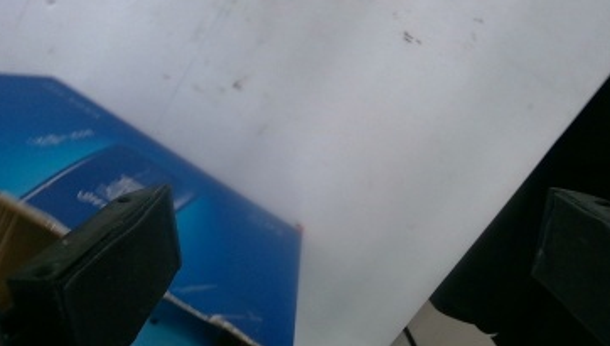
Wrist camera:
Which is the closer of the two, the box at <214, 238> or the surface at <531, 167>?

It looks like the box at <214, 238> is nearer.

